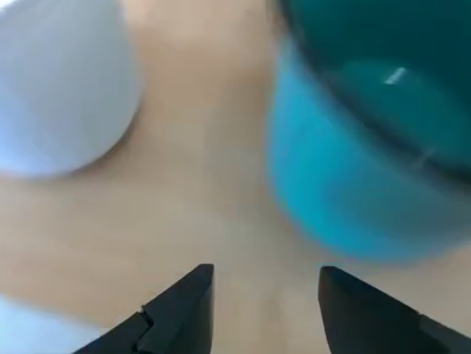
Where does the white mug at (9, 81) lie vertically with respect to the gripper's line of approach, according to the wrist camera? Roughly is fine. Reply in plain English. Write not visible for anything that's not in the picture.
5 cm up relative to the gripper axis.
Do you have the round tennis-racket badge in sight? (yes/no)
no
